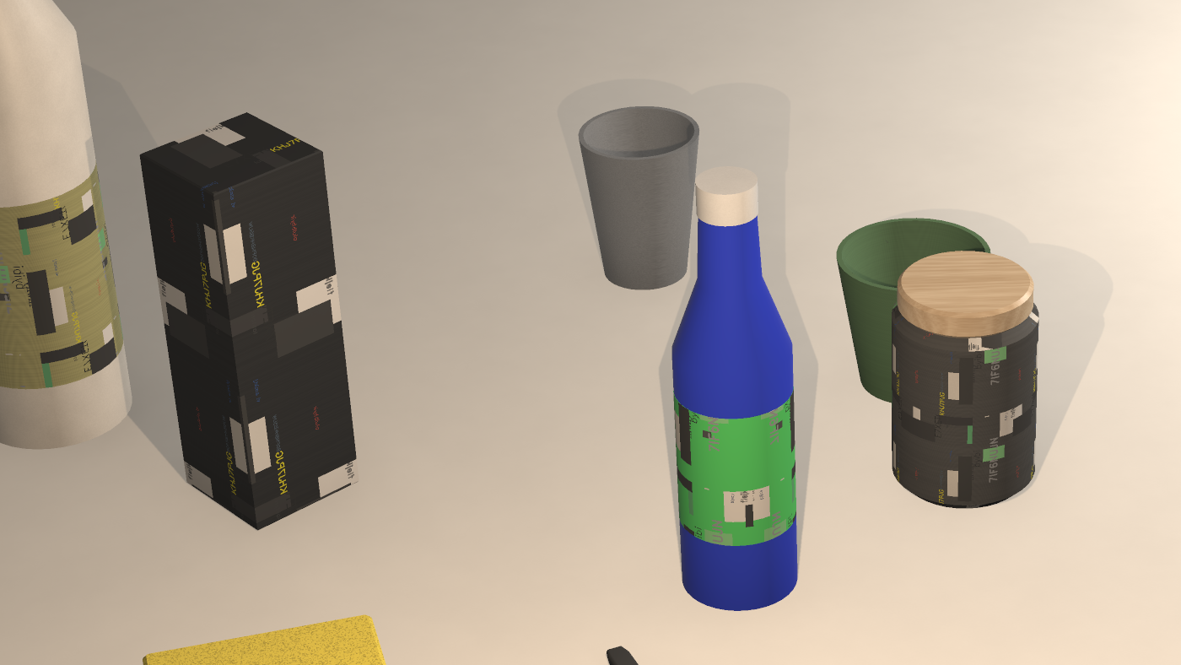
what is distance of the cup at (641,191) to the camera
A rough figure will do.
~6 ft.
Please verify whether the lens is less than 3.5 ft from the jar at (964,379). Write 1 for yes and 0 for no.
0
the depth at the spot at pixel (153,3)? A rough figure will do.
~7 ft.
